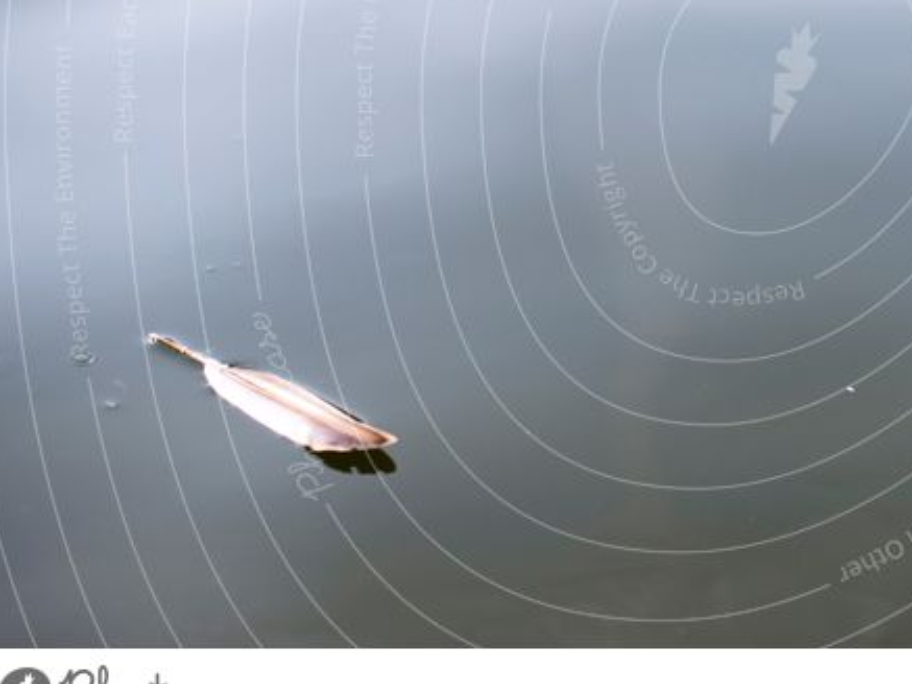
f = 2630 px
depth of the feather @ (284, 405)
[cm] 115.5 centimetres
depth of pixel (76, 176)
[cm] 123.9 centimetres
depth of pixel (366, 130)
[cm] 125.5 centimetres
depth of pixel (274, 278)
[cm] 119.6 centimetres
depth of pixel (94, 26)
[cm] 129.0 centimetres
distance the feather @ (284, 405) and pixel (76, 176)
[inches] 6.8 inches
